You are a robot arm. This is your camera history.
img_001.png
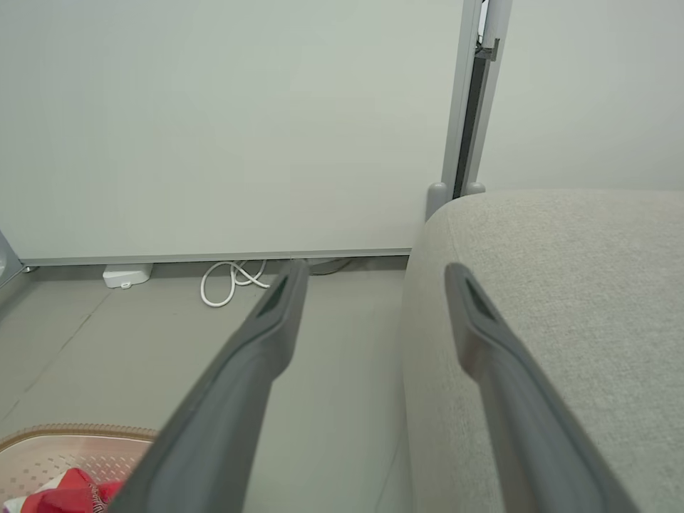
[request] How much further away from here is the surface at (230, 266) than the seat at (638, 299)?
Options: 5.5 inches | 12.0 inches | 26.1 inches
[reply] 26.1 inches
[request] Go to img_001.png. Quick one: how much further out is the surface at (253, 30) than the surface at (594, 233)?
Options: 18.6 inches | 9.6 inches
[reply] 9.6 inches
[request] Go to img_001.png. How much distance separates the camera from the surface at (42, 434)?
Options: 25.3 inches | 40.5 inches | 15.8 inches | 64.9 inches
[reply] 15.8 inches
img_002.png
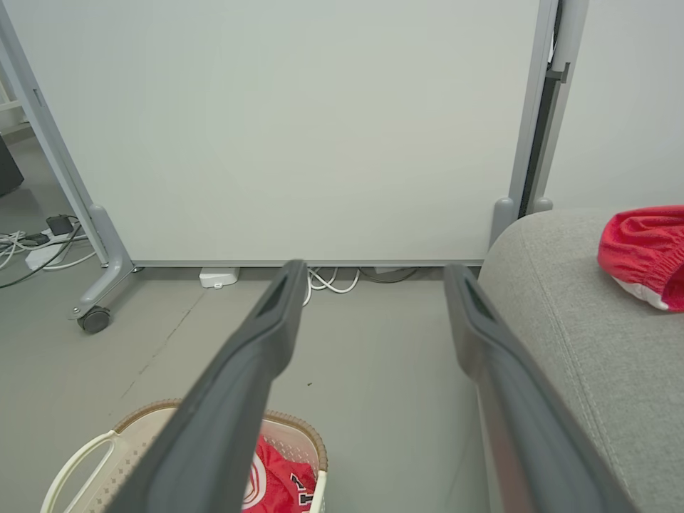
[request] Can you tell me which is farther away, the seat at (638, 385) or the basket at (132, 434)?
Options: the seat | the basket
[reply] the basket
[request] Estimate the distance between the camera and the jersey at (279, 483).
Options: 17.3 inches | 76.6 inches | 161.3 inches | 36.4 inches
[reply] 17.3 inches
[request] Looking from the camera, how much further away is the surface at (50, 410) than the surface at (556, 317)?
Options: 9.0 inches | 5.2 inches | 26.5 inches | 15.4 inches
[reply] 15.4 inches
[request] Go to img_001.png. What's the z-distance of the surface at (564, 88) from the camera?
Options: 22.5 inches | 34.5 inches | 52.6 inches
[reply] 22.5 inches
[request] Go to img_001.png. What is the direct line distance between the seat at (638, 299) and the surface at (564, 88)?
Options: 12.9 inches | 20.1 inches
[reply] 20.1 inches
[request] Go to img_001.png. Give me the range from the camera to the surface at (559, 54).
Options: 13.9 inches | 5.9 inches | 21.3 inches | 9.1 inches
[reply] 21.3 inches
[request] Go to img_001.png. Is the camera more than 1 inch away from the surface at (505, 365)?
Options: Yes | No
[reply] Yes
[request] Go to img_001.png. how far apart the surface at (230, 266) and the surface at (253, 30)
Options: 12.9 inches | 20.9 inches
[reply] 20.9 inches
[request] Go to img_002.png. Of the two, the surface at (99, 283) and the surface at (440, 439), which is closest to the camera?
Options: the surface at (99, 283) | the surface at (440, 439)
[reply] the surface at (440, 439)
